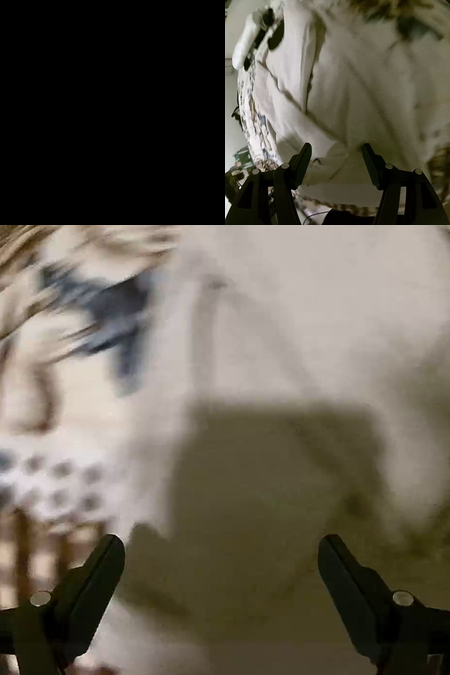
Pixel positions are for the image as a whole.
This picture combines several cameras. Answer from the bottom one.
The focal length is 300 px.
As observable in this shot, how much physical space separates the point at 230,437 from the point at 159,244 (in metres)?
0.141

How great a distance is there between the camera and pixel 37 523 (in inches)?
5.31

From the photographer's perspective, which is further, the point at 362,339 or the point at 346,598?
the point at 362,339

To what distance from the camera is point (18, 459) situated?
138 mm

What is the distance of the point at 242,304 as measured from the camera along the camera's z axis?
155mm

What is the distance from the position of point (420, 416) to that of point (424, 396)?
0.013 meters

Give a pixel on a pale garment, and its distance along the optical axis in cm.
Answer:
(291, 358), 15.0 cm

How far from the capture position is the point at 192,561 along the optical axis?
5.39 inches

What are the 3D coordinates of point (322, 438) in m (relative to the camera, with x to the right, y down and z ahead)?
(0.049, -0.006, 0.144)

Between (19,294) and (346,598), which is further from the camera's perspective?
(19,294)

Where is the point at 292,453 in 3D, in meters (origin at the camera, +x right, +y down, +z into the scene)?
(0.033, 0.002, 0.144)

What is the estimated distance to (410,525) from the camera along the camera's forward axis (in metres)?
0.133

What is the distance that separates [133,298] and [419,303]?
183 mm

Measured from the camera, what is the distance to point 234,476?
14.3 cm

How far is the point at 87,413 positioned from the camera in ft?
0.476

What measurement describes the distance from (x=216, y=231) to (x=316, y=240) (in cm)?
6.8

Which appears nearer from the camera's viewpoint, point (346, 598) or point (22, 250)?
point (346, 598)

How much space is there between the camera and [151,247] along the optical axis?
16.3cm
